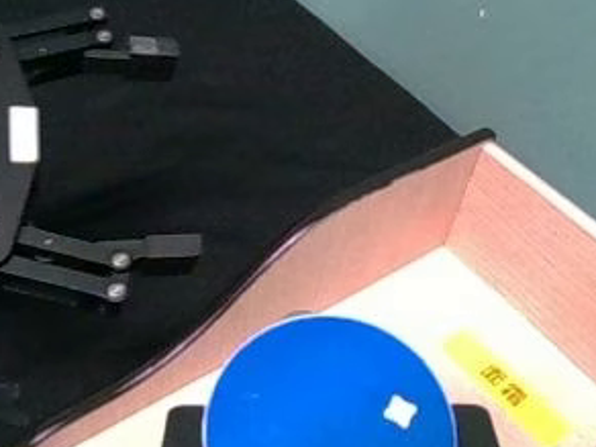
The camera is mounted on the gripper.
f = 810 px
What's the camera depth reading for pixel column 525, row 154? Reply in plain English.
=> Measured from the camera, pixel column 525, row 154 is 49.3 cm away.
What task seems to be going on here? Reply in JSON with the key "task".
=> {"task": "placing a round blue-topped item into a wooden compartment or picking it up from there"}
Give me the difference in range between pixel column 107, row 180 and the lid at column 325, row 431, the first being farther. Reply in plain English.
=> Pixel column 107, row 180 is more remote from the camera than the lid at column 325, row 431 by 29.6 cm.
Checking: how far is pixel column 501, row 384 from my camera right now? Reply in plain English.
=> In this image, the depth of pixel column 501, row 384 is roughly 28.2 cm.
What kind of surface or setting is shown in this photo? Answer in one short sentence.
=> A wooden box or tray with a pale inside sits beside a black surface.
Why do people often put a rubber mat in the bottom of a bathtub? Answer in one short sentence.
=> It helps keep people from slipping on the wet surface.
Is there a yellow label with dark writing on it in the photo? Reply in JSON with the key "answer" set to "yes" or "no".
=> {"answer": "yes"}
